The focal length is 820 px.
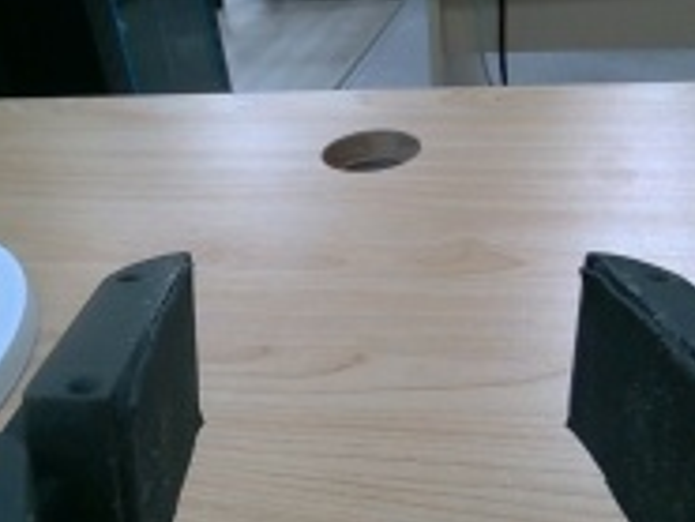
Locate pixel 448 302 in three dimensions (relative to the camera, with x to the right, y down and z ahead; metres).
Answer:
(0.036, 0.015, 0.291)

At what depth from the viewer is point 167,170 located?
0.42 metres

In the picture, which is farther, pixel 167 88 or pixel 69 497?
pixel 167 88

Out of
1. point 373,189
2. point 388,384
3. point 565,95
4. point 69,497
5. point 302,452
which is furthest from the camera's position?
point 565,95

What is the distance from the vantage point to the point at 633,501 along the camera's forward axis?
9.0 cm

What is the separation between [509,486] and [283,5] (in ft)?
11.25

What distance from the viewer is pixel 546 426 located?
0.23 meters

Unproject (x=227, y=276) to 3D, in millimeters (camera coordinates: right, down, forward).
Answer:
(-48, 6, 324)

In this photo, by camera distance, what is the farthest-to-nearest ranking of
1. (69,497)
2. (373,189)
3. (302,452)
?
1. (373,189)
2. (302,452)
3. (69,497)

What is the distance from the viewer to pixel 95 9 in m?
1.54

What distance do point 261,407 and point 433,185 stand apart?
157 mm

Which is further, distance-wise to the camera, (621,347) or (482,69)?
(482,69)

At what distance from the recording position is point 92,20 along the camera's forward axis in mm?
1531

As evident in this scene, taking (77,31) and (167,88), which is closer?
(77,31)

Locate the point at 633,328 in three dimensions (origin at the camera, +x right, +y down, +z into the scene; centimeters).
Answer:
(3.1, 0.7, 8.9)

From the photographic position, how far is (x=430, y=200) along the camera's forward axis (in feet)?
1.18

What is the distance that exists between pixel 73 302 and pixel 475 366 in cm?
16.0

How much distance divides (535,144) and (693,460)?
33.4cm

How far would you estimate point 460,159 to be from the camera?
392 millimetres

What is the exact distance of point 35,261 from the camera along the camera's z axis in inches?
13.85

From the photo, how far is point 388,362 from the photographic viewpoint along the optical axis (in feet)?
0.87

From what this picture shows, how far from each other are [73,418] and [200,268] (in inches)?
10.35

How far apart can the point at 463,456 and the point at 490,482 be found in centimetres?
1.2
